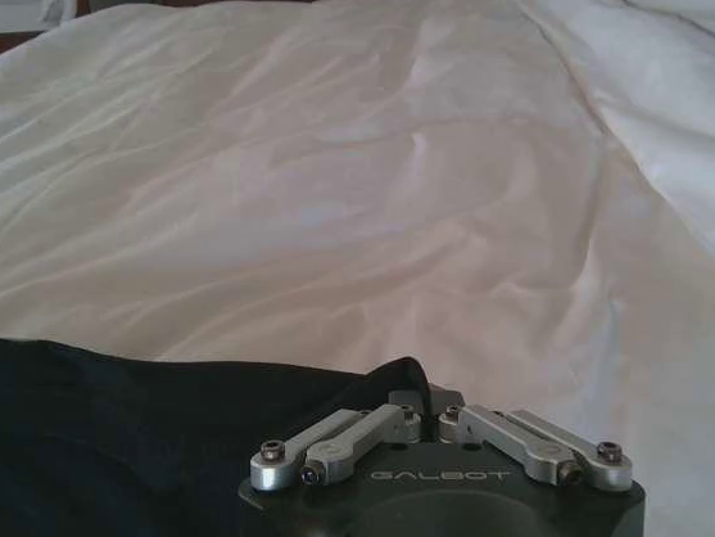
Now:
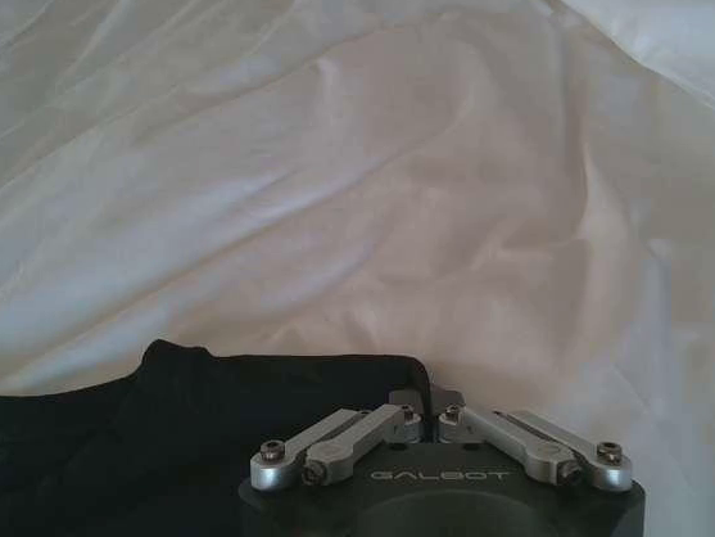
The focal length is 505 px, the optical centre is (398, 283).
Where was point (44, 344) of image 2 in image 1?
[188, 282]
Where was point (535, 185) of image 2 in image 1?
[549, 251]
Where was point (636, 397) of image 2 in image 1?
[575, 386]
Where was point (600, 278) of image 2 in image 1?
[574, 314]
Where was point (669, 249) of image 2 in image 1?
[626, 307]
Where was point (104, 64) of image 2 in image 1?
[250, 102]
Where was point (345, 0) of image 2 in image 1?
[443, 93]
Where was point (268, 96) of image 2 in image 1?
[371, 152]
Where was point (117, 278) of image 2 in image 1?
[243, 251]
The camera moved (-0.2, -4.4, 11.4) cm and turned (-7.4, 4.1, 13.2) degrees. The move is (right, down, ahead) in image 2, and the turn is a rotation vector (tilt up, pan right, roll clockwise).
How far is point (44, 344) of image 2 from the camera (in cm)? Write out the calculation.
Match in image 1: (188, 282)
Lens distortion: small
With the camera's turn undone = (188, 282) rotated by (7.4, -4.1, -13.2) degrees = (142, 270)
Disparity in x = 142 - 44 = 98 px
Pixels from centre = 142 - 398 = -256 px
Depth = (focal length * move right - pixels from centre * move ahead) / disparity = (505 * (-0.2) - (-256) * 11.4) / 98 = (-101 - (-2918.4)) / 98 = 2817.4 / 98 = 28.7 cm
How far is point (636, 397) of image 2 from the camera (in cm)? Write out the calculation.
Match in image 1: (575, 386)
Lens distortion: small
With the camera's turn undone = (575, 386) rotated by (7.4, -4.1, -13.2) degrees = (544, 281)
Disparity in y = 281 - 397 = -116 px
Pixels from centre = 281 - 283 = -2 px
Depth = (focal length * move down - pixels from centre * move ahead) / disparity = (505 * (-4.4) - (-2) * 11.4) / (-116) = (-2222 - (-22.8)) / (-116) = -2199.2 / (-116) = 19.0 cm
